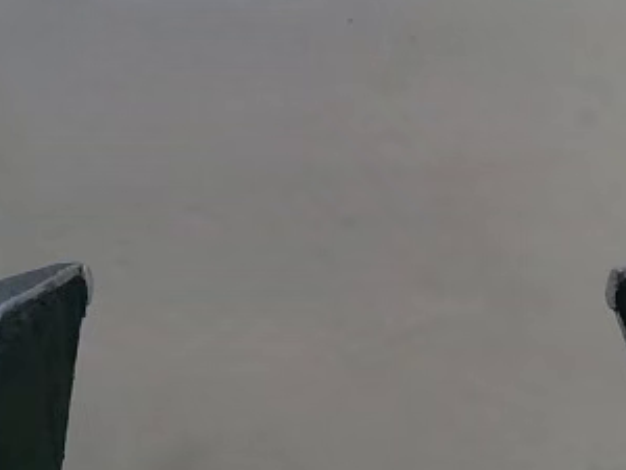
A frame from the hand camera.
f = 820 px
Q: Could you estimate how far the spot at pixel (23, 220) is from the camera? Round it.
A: 6 in
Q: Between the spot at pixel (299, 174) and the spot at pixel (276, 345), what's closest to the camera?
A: The spot at pixel (276, 345)
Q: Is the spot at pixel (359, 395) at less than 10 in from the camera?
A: Yes
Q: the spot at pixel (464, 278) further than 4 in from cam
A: Yes
